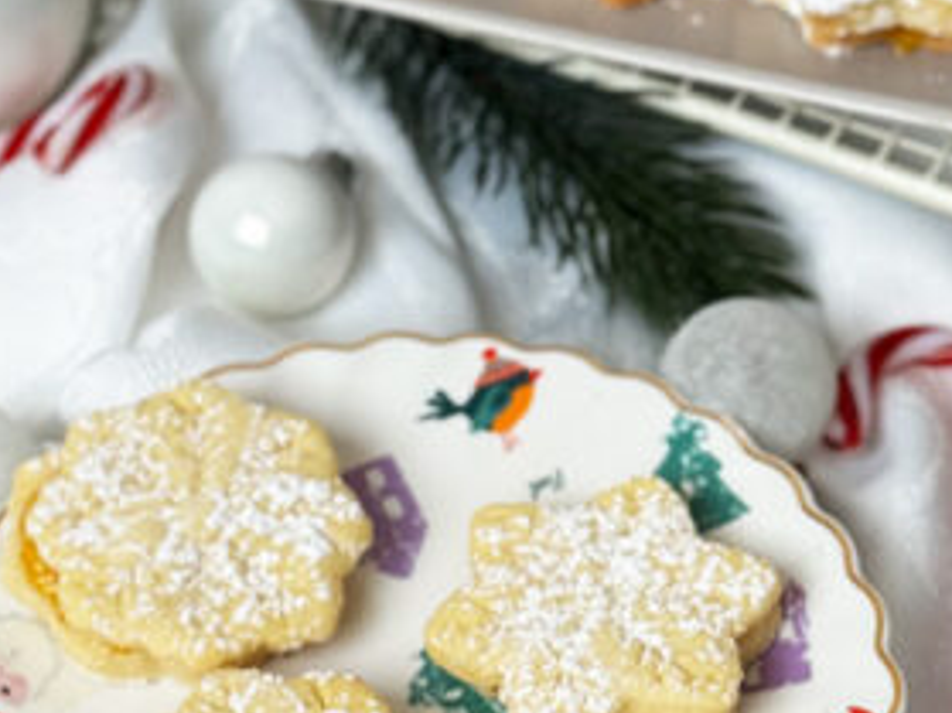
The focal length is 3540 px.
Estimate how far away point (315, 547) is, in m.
0.728
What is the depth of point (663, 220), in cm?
81.8
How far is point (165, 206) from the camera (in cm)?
83.9
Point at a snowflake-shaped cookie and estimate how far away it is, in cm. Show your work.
Position in the image: (185, 533)
Endpoints: (5, 547), (366, 520)
Apparent size = √((366 − 5)² + (547 − 520)²) = 362 px
Real size ≈ 7.5 cm
Distance = focal length × real size ÷ apparent size = 3540 × 7.5 ÷ 362 = 73.3 cm
